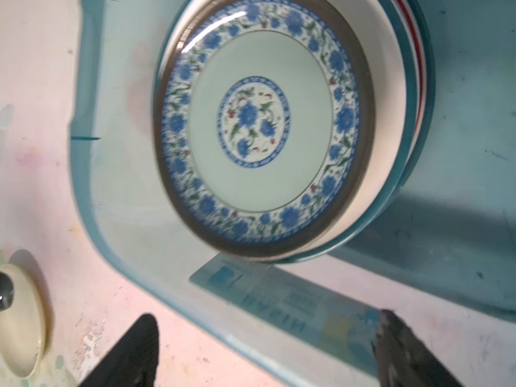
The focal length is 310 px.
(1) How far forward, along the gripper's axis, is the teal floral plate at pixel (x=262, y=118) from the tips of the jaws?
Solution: 4.7 inches
